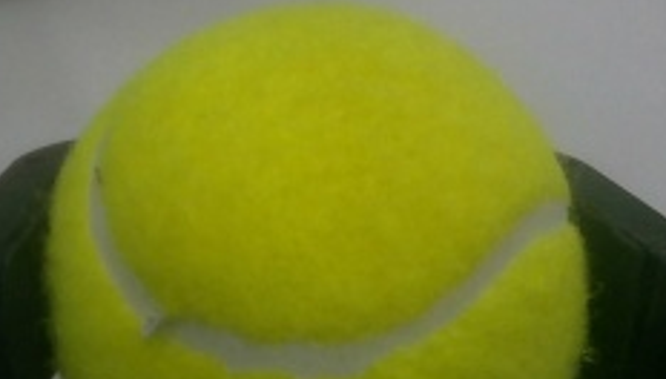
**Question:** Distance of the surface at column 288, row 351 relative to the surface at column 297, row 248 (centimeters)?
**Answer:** Best guess: 1.0 cm.

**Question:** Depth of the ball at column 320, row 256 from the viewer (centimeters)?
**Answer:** 6.4 cm.

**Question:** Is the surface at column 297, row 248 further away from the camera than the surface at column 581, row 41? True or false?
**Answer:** False

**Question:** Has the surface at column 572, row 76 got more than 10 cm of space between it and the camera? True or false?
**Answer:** True

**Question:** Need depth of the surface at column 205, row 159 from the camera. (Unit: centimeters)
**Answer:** Maybe 6.5 cm.

